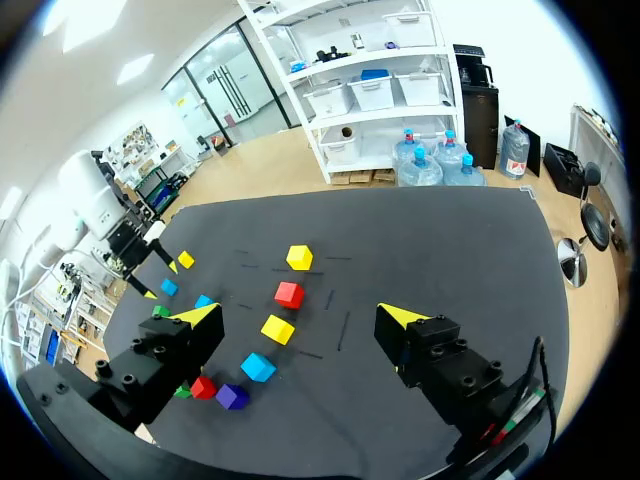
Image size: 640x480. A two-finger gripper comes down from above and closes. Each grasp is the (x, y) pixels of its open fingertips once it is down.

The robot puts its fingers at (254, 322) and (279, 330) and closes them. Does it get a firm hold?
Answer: No

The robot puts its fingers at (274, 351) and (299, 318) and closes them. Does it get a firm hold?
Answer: Yes

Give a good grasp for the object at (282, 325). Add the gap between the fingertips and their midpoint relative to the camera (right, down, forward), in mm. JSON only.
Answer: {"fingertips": [[271, 347], [290, 315]], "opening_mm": 58, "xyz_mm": [-36, 146, 284]}

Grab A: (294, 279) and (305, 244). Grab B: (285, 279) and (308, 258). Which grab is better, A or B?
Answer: A

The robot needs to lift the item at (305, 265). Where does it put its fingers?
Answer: [[281, 273], [321, 247]]

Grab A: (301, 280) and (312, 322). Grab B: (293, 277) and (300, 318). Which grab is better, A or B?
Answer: B

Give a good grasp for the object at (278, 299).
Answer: [[272, 297], [311, 304]]

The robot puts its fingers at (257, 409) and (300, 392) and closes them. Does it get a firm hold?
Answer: No

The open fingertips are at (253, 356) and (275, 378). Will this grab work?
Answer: Yes

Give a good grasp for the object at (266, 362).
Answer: [[244, 383], [279, 349]]

